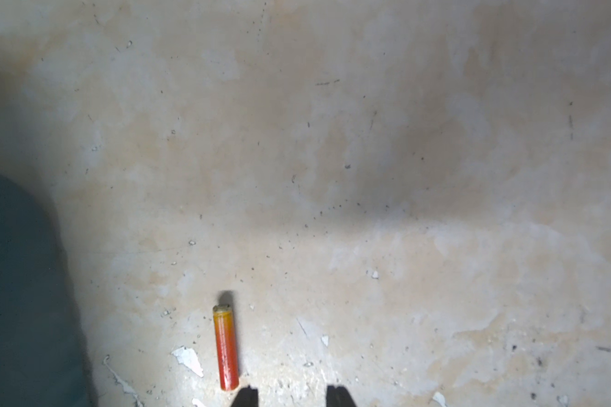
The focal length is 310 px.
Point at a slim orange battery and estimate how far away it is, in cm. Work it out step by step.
Pixel: (224, 330)
Endpoints: (222, 304), (230, 390)
Size in pixels = √((230 - 222)² + (390 - 304)²) = 86 px
True size ≈ 4.4 cm
Distance from the camera = focal length · true size / size in pixels = 310 · 4.4 / 86 = 15.9 cm
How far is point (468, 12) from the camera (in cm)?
15.3
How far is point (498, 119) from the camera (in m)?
0.16
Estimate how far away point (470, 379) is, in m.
0.17
